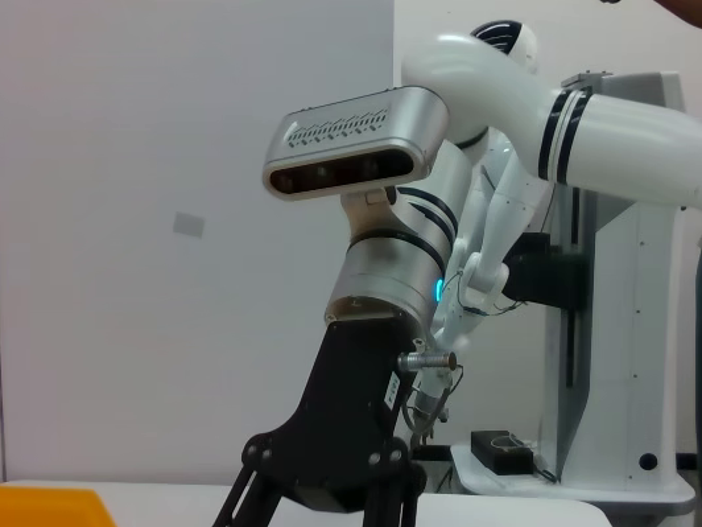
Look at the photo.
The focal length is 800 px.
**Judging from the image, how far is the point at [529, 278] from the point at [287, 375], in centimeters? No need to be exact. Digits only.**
132

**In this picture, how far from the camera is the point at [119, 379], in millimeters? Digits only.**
818

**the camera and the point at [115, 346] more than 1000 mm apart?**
no

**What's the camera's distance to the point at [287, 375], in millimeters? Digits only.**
817

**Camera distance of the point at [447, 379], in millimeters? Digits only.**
2016

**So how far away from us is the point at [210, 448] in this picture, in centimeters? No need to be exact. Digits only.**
83

